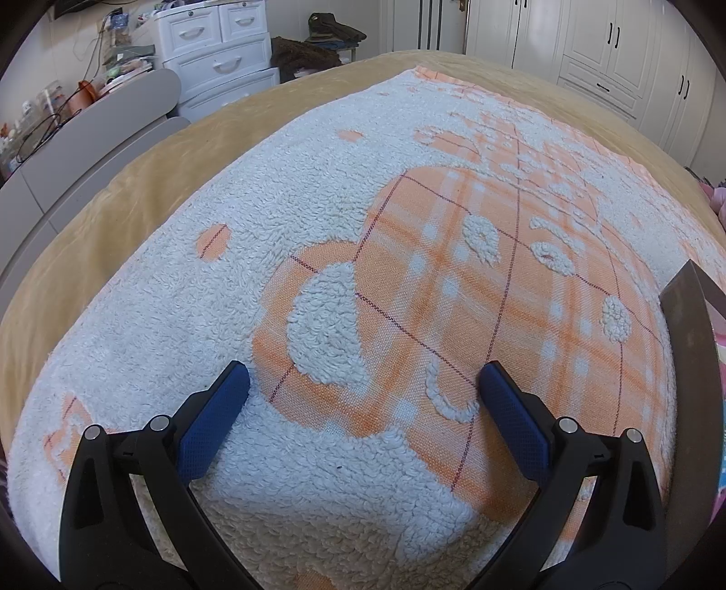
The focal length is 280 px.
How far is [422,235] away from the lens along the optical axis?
13.4 cm

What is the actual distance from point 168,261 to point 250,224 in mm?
50

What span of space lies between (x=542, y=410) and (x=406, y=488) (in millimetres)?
50

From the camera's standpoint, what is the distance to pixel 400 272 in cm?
12.2

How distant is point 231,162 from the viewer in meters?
0.17

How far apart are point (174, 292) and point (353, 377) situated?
0.09 metres

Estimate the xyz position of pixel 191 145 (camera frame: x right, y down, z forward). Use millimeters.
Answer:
(-166, -139, 208)

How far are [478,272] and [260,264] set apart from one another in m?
0.10

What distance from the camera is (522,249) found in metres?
0.13

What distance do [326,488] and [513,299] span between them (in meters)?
0.11

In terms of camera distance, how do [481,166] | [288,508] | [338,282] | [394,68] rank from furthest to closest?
1. [394,68]
2. [481,166]
3. [338,282]
4. [288,508]

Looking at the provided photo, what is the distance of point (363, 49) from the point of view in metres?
2.00

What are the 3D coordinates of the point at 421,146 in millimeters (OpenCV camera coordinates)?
(45, -107, 188)

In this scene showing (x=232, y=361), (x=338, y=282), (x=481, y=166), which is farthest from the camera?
(x=481, y=166)

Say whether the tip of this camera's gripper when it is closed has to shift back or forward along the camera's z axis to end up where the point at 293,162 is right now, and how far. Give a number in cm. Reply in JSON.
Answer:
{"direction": "forward", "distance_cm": 3.7}

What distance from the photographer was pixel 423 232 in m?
0.14

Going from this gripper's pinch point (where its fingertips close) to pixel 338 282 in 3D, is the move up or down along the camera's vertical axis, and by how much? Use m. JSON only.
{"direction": "up", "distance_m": 0.037}

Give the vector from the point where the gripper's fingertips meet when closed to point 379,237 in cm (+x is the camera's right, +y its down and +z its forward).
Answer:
(0.8, -6.0, 0.2)

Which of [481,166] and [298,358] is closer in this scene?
[298,358]

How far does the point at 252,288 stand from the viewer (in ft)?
0.38

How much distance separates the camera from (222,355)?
0.10 meters

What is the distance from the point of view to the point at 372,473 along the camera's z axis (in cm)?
7.6

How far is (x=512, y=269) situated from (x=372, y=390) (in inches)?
3.51

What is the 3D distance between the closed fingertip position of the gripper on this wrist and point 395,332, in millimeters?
33

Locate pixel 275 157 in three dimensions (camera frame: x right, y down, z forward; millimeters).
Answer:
(-60, -91, 172)

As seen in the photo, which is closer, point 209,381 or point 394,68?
point 209,381

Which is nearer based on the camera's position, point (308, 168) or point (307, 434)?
point (307, 434)
